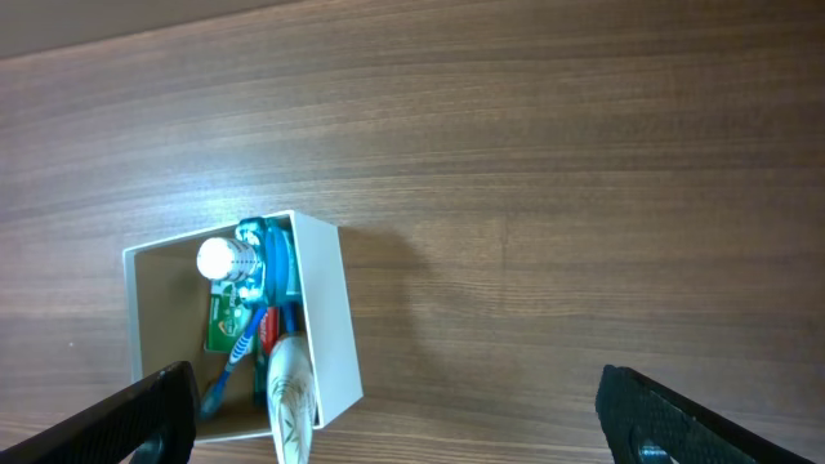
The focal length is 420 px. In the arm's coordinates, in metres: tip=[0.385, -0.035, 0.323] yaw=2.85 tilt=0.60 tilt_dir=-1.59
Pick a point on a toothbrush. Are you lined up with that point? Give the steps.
Toothbrush: pixel (213, 397)
Where the gripper would land, going straight down: (469, 313)
Gap right in the image ≈ -0.276 m
Gap up in the image ≈ -0.093 m
Image right, in the arm's axes = (cos(yaw), sin(yaw)) = (cos(2.85), sin(2.85)) = (-0.958, 0.287)
Image up, in the arm's axes = (-sin(yaw), cos(yaw)) = (-0.287, -0.958)
Move = gap right × image right + gap up × image up = -0.276 × (-0.958, 0.287) + (-0.093) × (-0.287, -0.958) = (0.291, 0.010) m
Goal = tip + move = (0.385, -0.035) + (0.291, 0.010) = (0.676, -0.025) m
Length of the move = √(0.291² + 0.010²) = 0.291 m
Lined up (within 0.02 m)? 0.291 ≥ 0.02, so no
